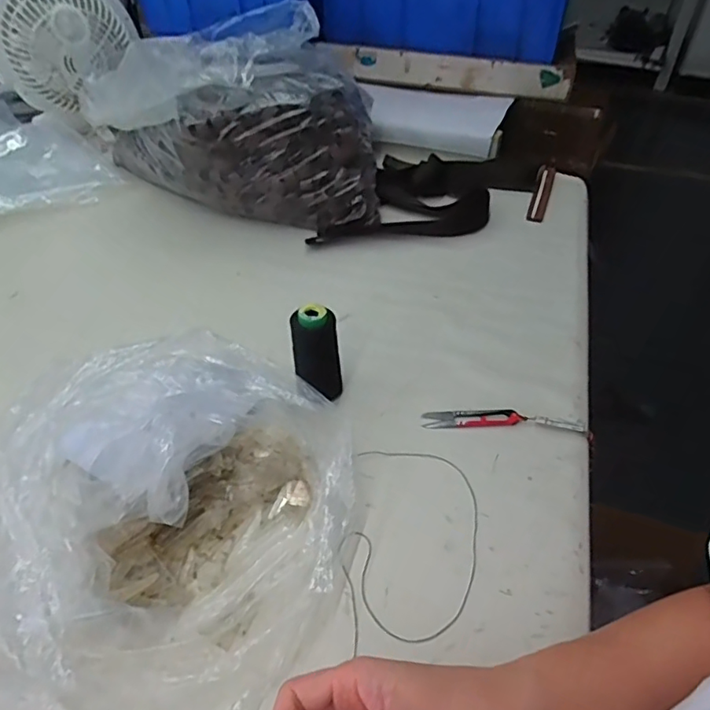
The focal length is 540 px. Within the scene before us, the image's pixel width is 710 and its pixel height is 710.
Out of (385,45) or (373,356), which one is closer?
(373,356)

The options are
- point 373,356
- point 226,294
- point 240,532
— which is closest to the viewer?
point 240,532

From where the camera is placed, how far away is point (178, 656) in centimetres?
41.6

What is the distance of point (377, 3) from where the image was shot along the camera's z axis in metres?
1.200

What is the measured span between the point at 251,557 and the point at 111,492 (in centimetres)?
14.5

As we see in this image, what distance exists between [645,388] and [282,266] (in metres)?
1.480

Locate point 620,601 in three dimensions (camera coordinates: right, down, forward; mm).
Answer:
(532, 494, 1014)

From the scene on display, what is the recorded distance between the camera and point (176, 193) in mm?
973

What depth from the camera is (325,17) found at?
1254 mm

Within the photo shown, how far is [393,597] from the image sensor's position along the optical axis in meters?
0.445

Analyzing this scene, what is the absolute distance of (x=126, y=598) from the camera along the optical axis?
446mm

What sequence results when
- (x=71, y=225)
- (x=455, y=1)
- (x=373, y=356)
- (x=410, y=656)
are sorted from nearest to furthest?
(x=410, y=656), (x=373, y=356), (x=71, y=225), (x=455, y=1)

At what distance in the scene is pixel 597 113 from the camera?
8.316 ft

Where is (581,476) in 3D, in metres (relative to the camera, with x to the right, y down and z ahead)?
(0.232, 0.124, 0.532)

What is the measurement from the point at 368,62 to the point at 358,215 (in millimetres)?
567

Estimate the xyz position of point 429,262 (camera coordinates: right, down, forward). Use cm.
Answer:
(11.7, -14.1, 84.2)

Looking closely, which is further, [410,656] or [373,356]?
[373,356]

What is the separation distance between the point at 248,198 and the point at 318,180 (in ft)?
0.370

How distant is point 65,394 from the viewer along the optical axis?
0.455 metres

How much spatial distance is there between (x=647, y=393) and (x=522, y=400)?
1.415m

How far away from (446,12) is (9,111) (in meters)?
0.917

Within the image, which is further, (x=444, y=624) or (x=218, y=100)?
(x=218, y=100)

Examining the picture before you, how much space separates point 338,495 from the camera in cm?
49.4
